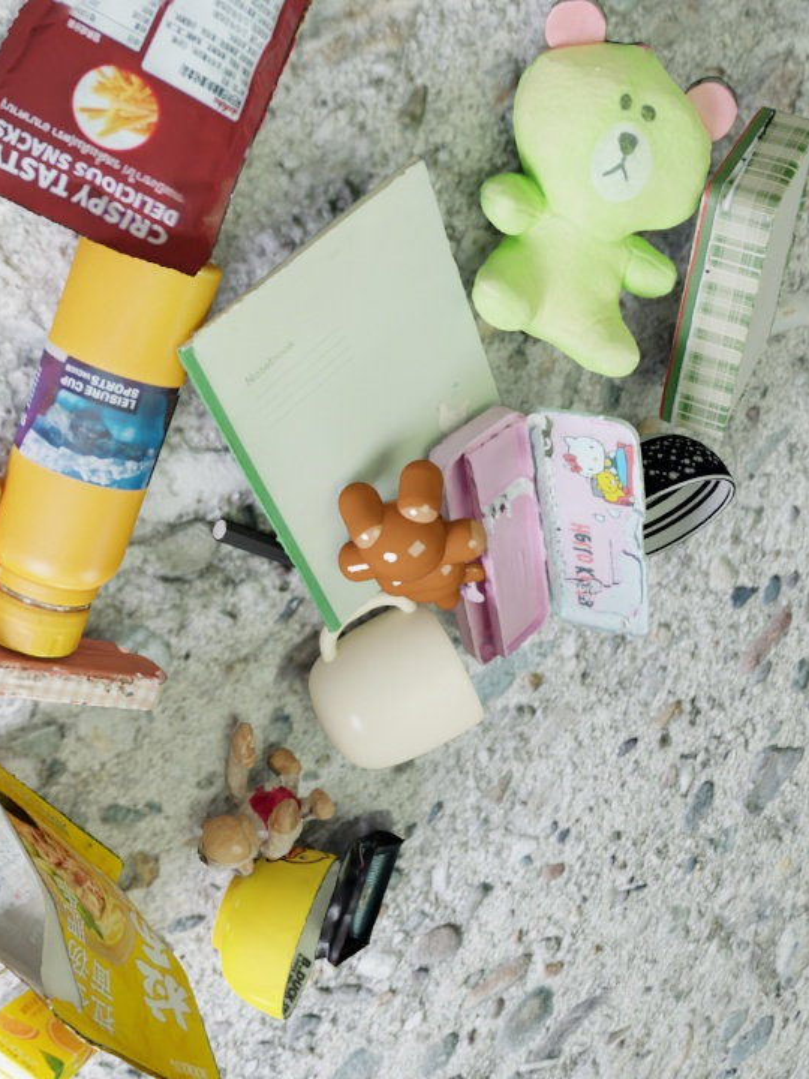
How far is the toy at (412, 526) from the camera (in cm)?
86.1
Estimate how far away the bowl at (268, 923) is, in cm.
97.5
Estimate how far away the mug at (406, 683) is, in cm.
93.1
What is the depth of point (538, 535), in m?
0.897
